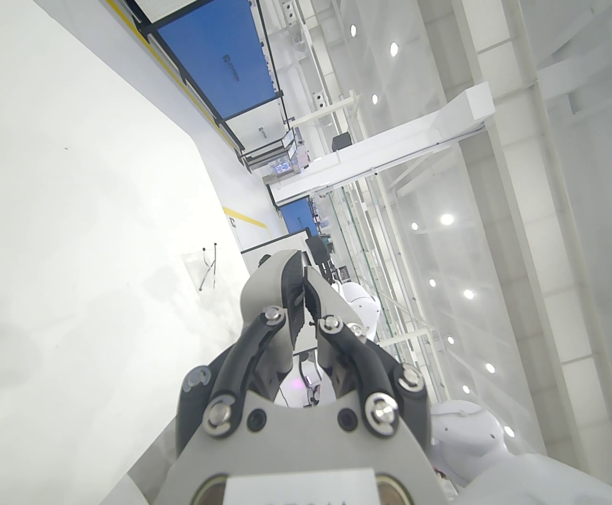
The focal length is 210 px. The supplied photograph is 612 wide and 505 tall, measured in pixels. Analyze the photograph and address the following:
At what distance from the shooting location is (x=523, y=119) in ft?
7.64

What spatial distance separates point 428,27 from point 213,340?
4629 mm

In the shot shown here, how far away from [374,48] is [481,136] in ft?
7.94

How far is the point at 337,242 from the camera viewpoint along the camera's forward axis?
4.57 meters

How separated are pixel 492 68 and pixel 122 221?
12.315ft

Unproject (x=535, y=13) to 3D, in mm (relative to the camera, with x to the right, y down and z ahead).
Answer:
(2205, -2337, 2019)

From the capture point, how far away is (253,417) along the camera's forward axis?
0.06m

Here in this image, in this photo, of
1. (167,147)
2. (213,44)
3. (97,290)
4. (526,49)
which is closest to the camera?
(97,290)

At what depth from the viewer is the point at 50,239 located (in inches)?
8.28

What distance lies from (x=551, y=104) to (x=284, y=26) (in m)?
4.31

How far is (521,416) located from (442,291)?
2024mm

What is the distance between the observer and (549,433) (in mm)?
2919

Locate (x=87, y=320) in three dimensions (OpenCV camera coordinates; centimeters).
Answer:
(-22.1, 6.2, 21.9)

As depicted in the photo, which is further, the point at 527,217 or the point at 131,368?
the point at 527,217

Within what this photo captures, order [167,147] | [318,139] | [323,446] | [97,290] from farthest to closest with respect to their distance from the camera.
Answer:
[318,139]
[167,147]
[97,290]
[323,446]

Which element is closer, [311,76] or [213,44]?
[213,44]

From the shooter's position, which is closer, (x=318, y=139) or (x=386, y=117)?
(x=386, y=117)

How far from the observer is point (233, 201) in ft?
6.65

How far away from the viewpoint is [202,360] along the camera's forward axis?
0.35 meters

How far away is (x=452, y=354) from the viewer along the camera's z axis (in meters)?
4.01

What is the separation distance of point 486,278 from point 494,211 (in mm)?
969

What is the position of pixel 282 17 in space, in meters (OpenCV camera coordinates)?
(-0.355, -4.371, 3.853)

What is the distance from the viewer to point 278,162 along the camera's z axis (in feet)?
10.37
